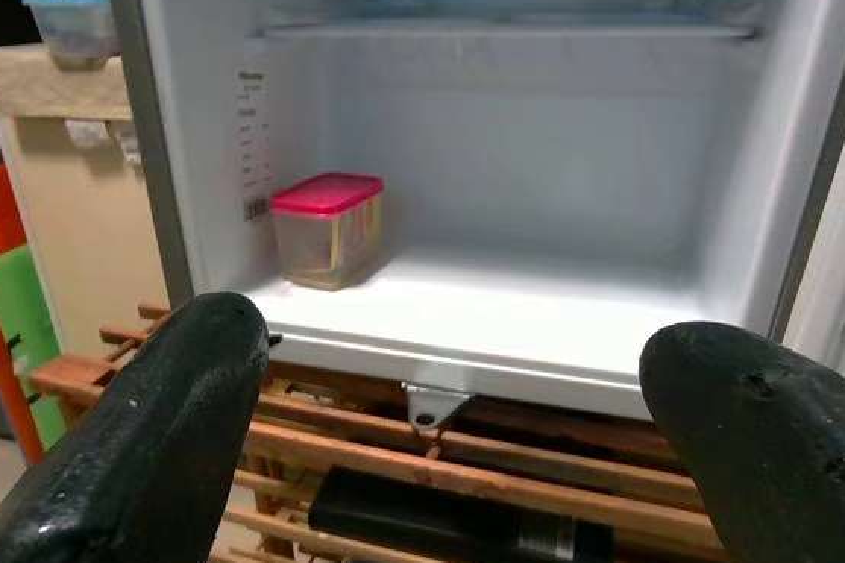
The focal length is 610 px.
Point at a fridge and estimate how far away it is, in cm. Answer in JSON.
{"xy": [698, 166], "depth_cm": 47.2}
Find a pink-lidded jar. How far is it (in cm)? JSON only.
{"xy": [328, 217], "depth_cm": 44.2}
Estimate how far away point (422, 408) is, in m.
0.392
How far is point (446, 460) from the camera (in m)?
0.375
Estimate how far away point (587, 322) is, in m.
0.419
